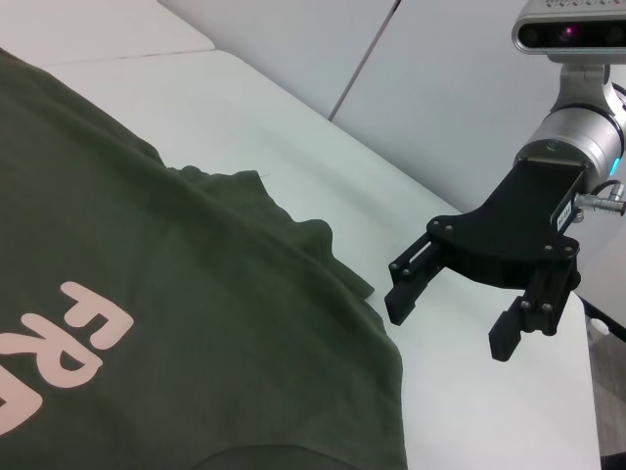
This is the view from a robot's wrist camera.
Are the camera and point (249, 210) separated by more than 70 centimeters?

Nope

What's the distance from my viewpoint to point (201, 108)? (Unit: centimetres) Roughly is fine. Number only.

63

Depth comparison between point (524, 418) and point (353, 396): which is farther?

point (524, 418)

